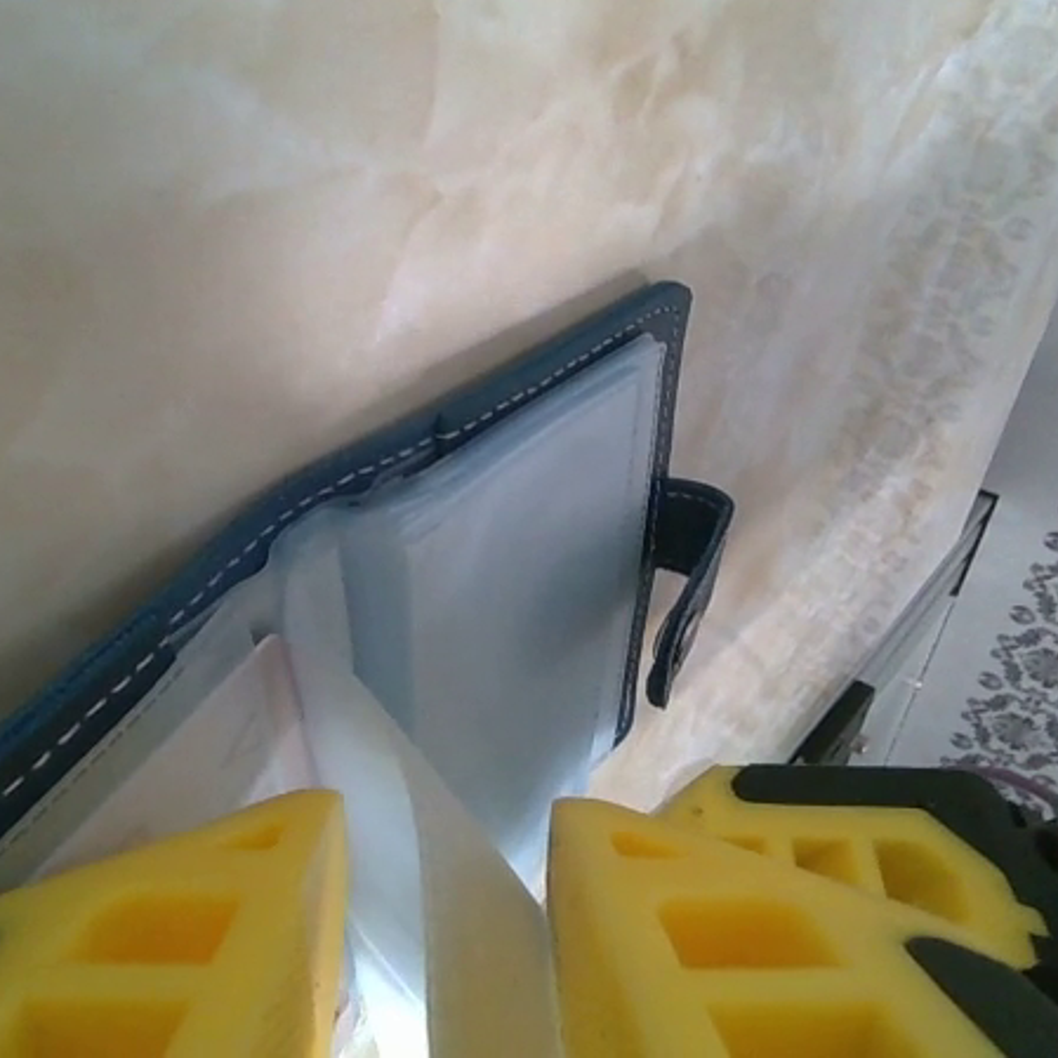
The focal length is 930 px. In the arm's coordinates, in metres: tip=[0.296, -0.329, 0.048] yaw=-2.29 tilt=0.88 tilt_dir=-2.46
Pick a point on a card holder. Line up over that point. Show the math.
Card holder: at (460, 564)
Going straight down, the gripper lands at: (297, 728)
Offset right in the image: about 0.025 m
Offset up in the image: about 0.010 m
Image right, in the arm's axes = (cos(yaw), sin(yaw)) = (cos(-2.29), sin(-2.29)) = (-0.659, -0.752)
Image up, in the arm's axes = (-sin(yaw), cos(yaw)) = (0.752, -0.659)
Move = offset right * image right + offset up * image up = 0.025 * (-0.659, -0.752) + 0.010 * (0.752, -0.659) = (-0.009, -0.025) m
Target = tip + move = (0.296, -0.329) + (-0.009, -0.025) = (0.287, -0.354) m
Distance to move = sqrt((-0.009)^2 + (-0.025)^2) = 0.027 m
Lined up already (within 0.02 m)? 0.027 >= 0.02, so no
